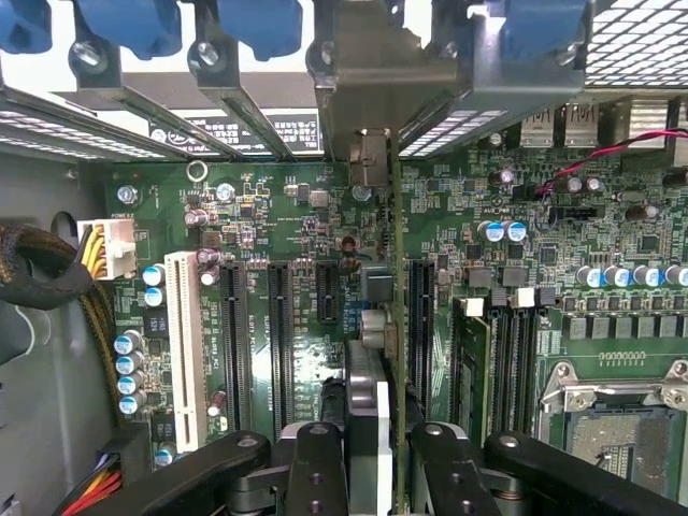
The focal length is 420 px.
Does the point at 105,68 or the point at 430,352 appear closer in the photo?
the point at 105,68

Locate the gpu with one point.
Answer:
(393, 323)

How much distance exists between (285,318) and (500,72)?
0.137m

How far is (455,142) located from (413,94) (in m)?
0.055

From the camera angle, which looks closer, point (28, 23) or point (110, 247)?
point (28, 23)

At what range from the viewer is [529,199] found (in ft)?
0.565

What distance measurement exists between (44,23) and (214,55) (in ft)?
0.084

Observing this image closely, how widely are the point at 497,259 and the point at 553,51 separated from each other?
0.126 m

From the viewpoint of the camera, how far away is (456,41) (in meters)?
0.071

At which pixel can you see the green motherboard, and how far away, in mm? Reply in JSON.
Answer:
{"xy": [312, 215], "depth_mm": 183}

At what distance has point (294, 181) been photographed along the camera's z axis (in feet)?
0.594

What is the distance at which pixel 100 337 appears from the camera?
0.594 feet

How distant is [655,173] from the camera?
0.184m

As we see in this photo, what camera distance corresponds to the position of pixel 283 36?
0.212ft

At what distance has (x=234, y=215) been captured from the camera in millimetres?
182

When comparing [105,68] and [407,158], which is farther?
[407,158]

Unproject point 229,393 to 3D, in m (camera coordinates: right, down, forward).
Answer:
(-0.051, 0.059, 0.189)

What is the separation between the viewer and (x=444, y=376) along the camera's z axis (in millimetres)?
193

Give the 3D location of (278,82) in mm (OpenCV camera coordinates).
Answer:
(-12, -34, 79)
